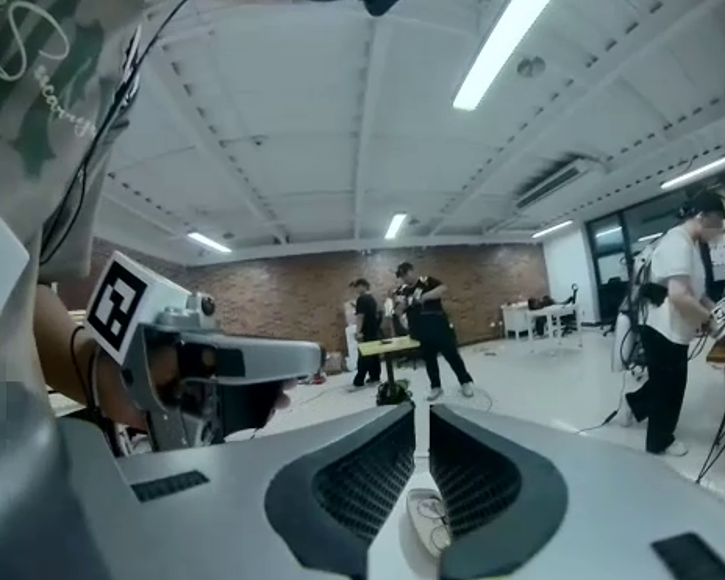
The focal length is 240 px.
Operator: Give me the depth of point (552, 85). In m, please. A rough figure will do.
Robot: about 1.2 metres
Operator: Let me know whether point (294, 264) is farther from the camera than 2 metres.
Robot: yep
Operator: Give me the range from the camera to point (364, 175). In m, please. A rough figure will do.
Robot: about 2.7 metres
